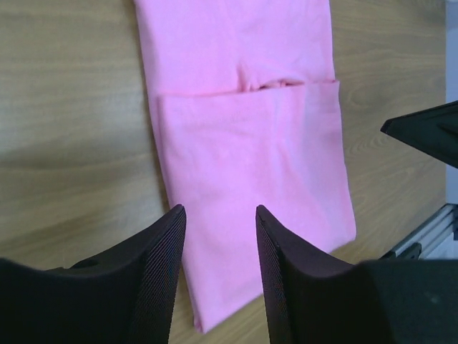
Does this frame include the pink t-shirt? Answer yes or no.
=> yes
